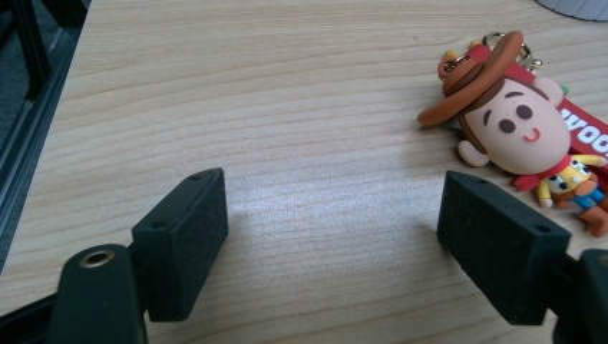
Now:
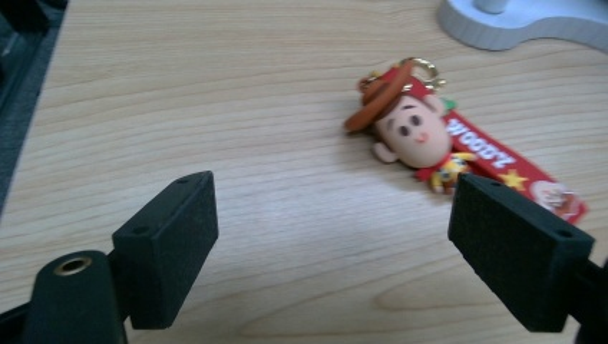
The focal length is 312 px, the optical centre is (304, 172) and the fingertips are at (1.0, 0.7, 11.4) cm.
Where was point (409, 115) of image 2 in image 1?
[514, 105]
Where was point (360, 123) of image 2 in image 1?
[443, 116]
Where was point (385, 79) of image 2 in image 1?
[477, 59]
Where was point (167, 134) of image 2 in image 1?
[202, 128]
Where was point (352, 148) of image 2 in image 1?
[427, 147]
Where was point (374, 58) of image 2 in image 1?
[448, 35]
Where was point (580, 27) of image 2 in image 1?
out of view
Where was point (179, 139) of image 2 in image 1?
[217, 135]
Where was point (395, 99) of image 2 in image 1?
[495, 84]
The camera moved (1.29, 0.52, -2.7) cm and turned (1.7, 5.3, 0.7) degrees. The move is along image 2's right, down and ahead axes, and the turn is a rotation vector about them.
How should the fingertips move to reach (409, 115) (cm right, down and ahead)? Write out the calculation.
Match in image 1: (514, 105)
Lens distortion: small
Without the rotation = (514, 105) rotated by (-1.7, -5.3, -0.7) degrees = (473, 116)
Parallax in x = 473 − 409 = 64 px
Pixels from centre = 473 − 304 = 169 px
Depth = (focal length × move right − pixels from centre × move ahead) / parallax = (312 × 1.29 − 169 × (-2.7)) / 64 = (402.48 − (-456.3)) / 64 = 858.78 / 64 = 13.4 cm
Right of the camera = (x − centre x) × depth / focal length = (409 − 304) × 13.4 / 312 = 4.5 cm
Down from the camera = (y − centre y) × depth / focal length = (115 − 172) × 13.4 / 312 = -2.4 cm
Offset = (right, down, depth) − fingertips = (4.5, -2.4, 13.4) − (1.0, 0.7, 11.4) = (3.5, -3.1, 2.0) cm
Between the fingers? no
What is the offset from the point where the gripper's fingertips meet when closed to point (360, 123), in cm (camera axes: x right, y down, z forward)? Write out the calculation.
Match in image 1: (443, 116)
Lens distortion: small
Without the rotation = (443, 116) rotated by (-1.7, -5.3, -0.7) degrees = (409, 126)
Parallax in x = 409 − 360 = 49 px
Pixels from centre = 409 − 304 = 105 px
Depth = (focal length × move right − pixels from centre × move ahead) / parallax = (312 × 1.29 − 105 × (-2.7)) / 49 = (402.48 − (-283.5)) / 49 = 685.98 / 49 = 14.0 cm
Right of the camera = (x − centre x) × depth / focal length = (360 − 304) × 14.0 / 312 = 2.5 cm
Down from the camera = (y − centre y) × depth / focal length = (123 − 172) × 14.0 / 312 = -2.2 cm
Offset = (right, down, depth) − fingertips = (2.5, -2.2, 14.0) − (1.0, 0.7, 11.4) = (1.5, -2.9, 2.6) cm
Between the fingers? no
